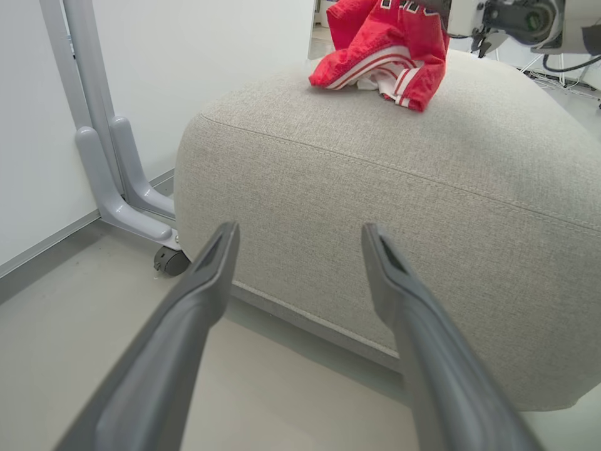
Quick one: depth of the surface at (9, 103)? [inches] I'd estimate 15 inches.
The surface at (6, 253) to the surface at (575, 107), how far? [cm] roughly 270 centimetres
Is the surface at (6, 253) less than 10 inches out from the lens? nope
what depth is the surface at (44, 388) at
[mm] That's 370 millimetres.
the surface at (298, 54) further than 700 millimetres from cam yep
